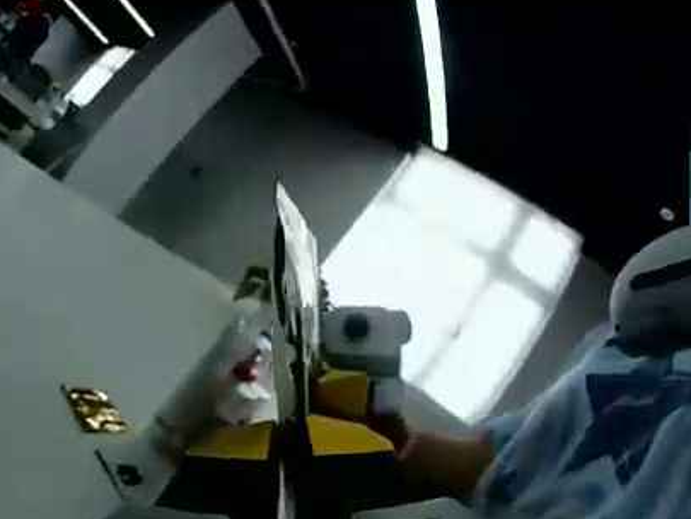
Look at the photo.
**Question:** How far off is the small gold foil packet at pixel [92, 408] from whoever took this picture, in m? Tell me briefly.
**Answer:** Depth: 0.28 m.

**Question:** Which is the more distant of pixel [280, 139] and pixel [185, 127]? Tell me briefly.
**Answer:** Pixel [280, 139] is the farther one.

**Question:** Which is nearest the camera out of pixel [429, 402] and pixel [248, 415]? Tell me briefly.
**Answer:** Pixel [248, 415], I think.

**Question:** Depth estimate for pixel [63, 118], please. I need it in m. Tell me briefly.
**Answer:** Pixel [63, 118] sits about 1.70 m away.

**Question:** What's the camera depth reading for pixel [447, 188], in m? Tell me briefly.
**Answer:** It's 2.97 m away.

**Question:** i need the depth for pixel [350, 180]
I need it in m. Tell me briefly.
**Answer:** Around 3.19 m.

